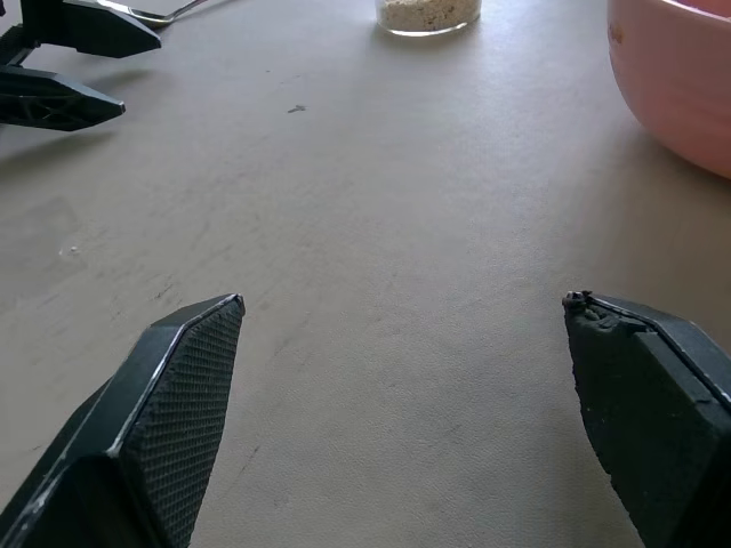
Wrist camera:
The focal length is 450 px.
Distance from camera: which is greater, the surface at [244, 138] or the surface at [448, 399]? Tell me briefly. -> The surface at [244, 138], I'd say.
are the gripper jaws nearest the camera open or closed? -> open
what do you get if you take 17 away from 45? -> 45 minus 17 is 28.
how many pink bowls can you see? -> just one
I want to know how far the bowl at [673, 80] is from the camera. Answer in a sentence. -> That's 12.0 cm.
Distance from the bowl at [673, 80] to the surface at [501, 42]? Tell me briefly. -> Around 13.2 cm, point to point.
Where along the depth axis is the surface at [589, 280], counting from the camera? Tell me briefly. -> Estimated at 12.8 cm.
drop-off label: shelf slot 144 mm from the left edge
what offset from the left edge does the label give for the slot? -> 144 mm
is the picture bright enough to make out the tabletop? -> yes, soft light makes the grey surface easy to see.
